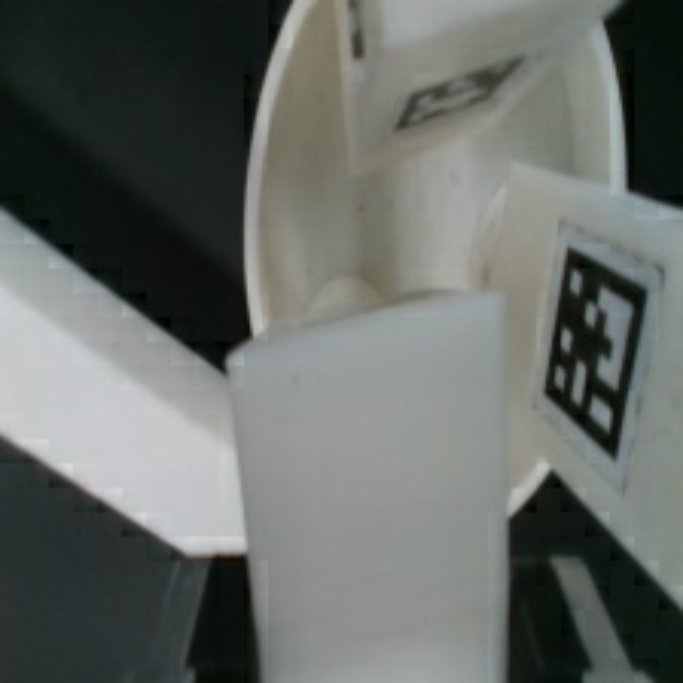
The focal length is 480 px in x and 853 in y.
What is the distance between pixel column 568, row 501 and pixel column 227, row 501, measured point to point?
Options: 0.127 meters | 0.195 meters
0.127 meters
If you stretched a string from pixel column 489, row 160 straight to pixel column 297, row 47, how long would it be?
Options: 0.066 meters | 0.044 meters | 0.100 meters | 0.029 meters
0.066 meters
Checking: how far is pixel column 489, row 160 from my camera right now?
Options: 0.160 meters | 0.091 meters
0.160 meters
Now find how far pixel column 333, row 150 is from pixel column 7, row 541.
Options: 0.128 meters | 0.180 meters
0.128 meters
Which one is more in the foreground, pixel column 333, row 150 or pixel column 568, row 501?
Options: pixel column 333, row 150 | pixel column 568, row 501
pixel column 333, row 150
Work out how far pixel column 227, row 501 is from the camera's viewpoint.
Options: 0.075 meters | 0.133 meters | 0.422 meters | 0.237 meters
0.133 meters
What's the camera's distance to pixel column 297, row 47?
Options: 0.073 meters | 0.274 meters | 0.038 meters | 0.141 meters
0.141 meters
